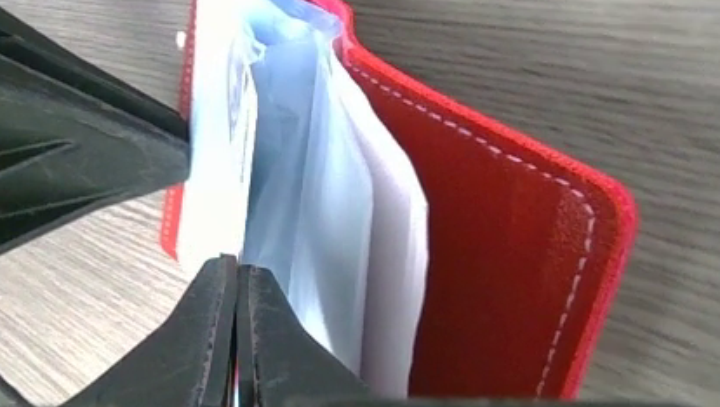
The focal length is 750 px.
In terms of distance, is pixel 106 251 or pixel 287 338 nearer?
pixel 287 338

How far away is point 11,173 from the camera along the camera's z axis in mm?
184

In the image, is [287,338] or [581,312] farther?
[581,312]

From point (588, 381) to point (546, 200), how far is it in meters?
0.045

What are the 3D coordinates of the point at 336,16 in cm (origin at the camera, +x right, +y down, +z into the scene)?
(-0.6, -4.1, 16.5)

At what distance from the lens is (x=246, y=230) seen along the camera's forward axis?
143mm

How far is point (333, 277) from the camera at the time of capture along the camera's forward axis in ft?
0.428

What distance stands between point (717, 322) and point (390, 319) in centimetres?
6.3

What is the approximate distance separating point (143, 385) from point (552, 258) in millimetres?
84

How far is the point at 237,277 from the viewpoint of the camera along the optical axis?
13.0cm

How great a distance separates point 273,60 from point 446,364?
0.068m

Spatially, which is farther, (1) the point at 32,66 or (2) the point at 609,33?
(1) the point at 32,66

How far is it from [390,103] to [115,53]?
0.130m

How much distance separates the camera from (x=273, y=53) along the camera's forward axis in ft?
0.477

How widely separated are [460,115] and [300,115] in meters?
0.032

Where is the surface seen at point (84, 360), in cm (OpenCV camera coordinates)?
(-11.7, 6.7, 30.6)

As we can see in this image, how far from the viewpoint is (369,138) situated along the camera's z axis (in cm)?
12.5

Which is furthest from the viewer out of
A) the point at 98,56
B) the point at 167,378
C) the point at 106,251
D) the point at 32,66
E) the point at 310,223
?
the point at 106,251

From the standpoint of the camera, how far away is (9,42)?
0.183 meters

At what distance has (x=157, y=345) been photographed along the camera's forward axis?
0.095 m

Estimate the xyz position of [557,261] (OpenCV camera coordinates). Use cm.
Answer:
(3.4, 1.0, 14.1)

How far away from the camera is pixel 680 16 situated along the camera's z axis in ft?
0.456

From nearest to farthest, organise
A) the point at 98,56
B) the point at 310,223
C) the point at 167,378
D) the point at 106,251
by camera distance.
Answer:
1. the point at 167,378
2. the point at 310,223
3. the point at 98,56
4. the point at 106,251
